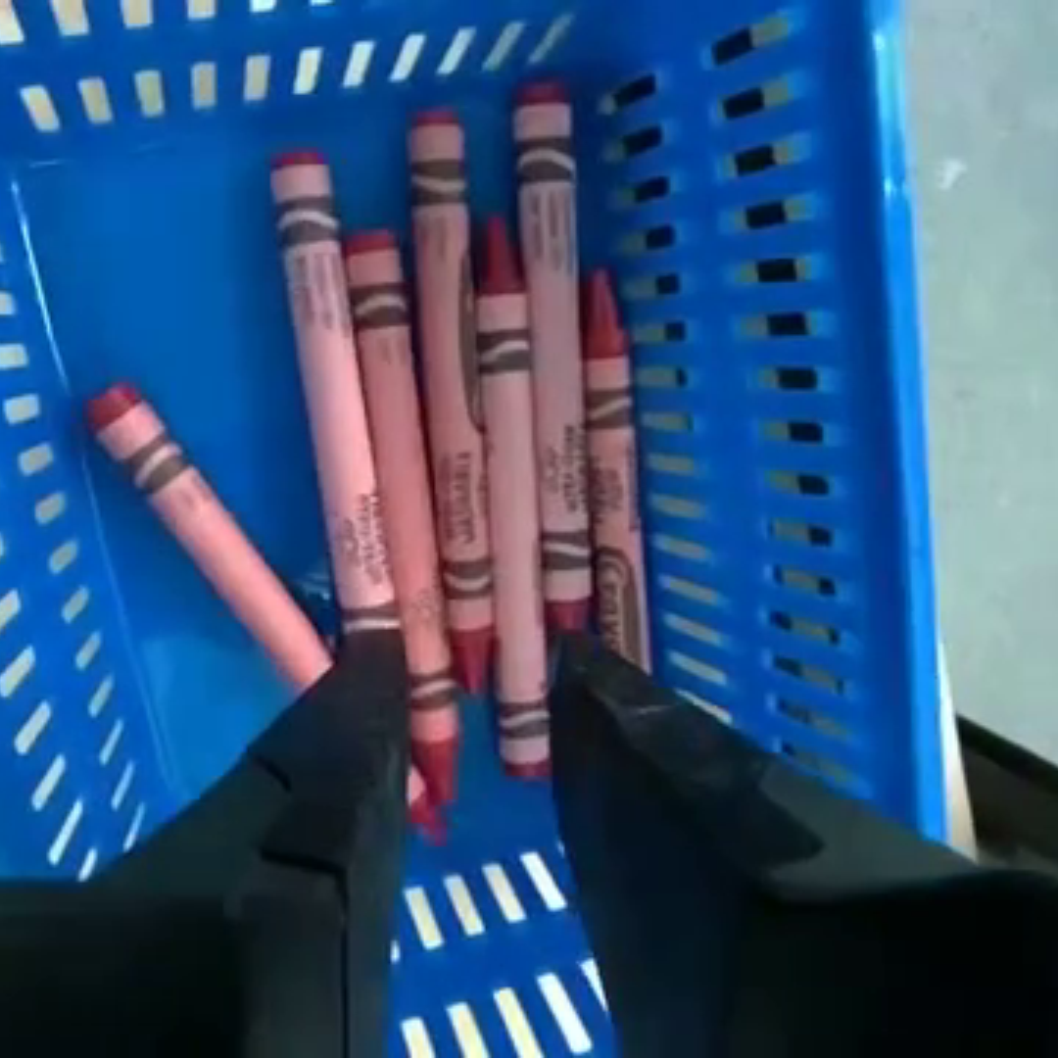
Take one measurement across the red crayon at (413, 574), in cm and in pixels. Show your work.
Physical span ≈ 9.1 cm
Edges: (371, 232), (442, 801)
Apparent span = √((442 - 371)² + (801 - 232)²) = 573 px
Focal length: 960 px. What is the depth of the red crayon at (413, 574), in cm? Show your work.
Distance from the camera = focal length × physical span / apparent span = 960 × 9.1 / 573 = 15.2 cm
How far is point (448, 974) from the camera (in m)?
0.145
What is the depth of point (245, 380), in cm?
14.6
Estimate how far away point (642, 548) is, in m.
0.163
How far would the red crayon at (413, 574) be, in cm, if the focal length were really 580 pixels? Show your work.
Distance from the camera = focal length × physical span / apparent span = 580 × 9.1 / 573 = 9.2 cm
